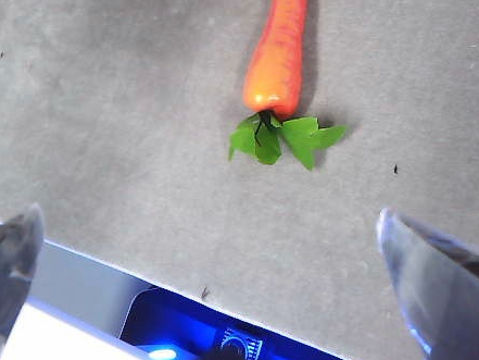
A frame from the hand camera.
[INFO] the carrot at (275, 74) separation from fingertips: 227 mm
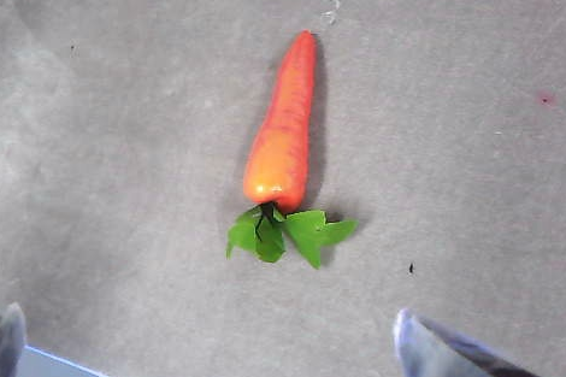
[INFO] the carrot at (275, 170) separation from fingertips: 225 mm
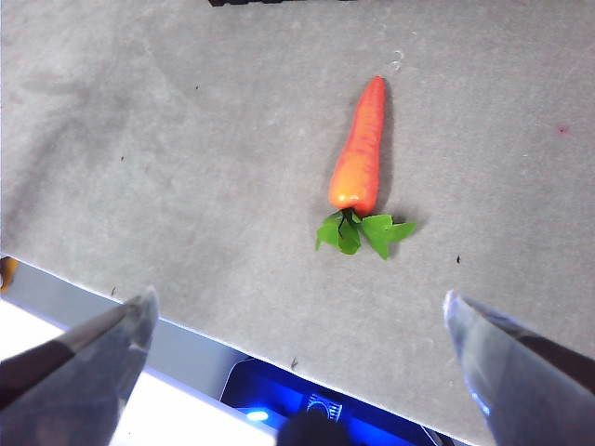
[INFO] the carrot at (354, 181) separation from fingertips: 226 mm
